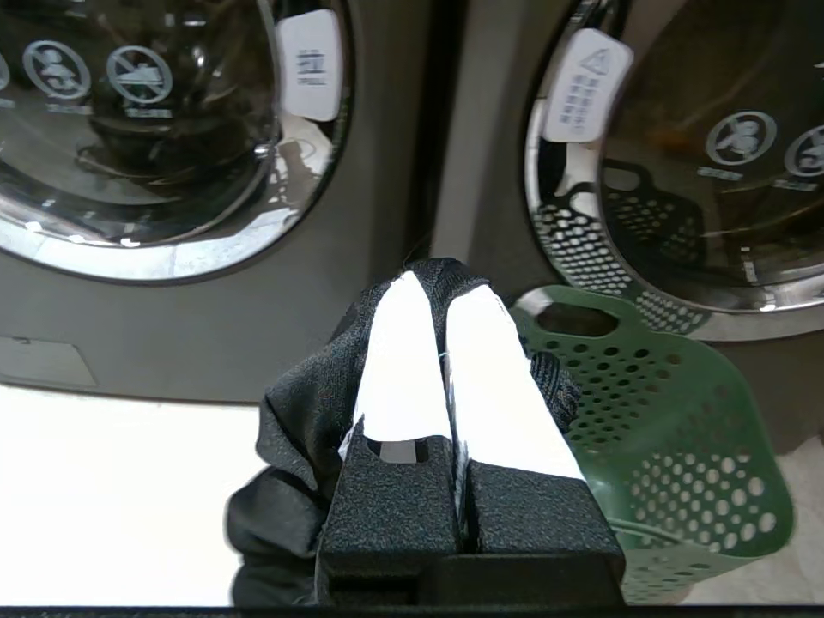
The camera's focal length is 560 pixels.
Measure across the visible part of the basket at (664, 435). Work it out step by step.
Physical size ~ 29.9 cm
Opposite edges: (609, 296), (720, 574)
Size in the image = sqrt((720 - 609)**2 + (574 - 296)**2) = 299 px
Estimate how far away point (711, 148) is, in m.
0.517
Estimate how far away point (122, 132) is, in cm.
56.1
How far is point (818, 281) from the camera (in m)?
0.615
